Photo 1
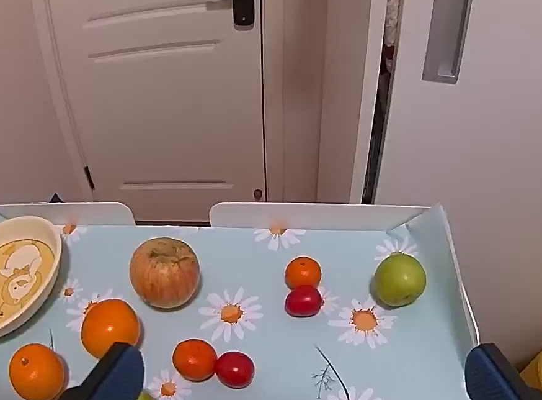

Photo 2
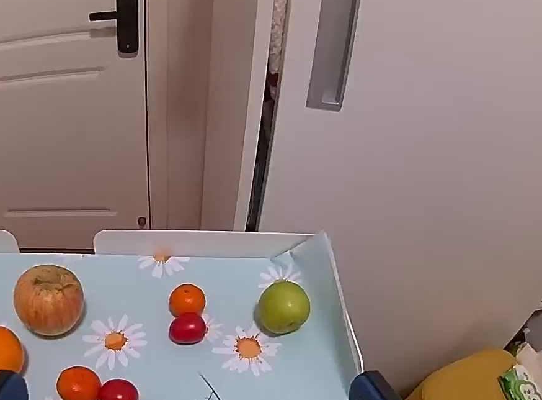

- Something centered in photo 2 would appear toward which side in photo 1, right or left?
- right
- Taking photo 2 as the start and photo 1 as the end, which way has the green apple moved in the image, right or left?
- right
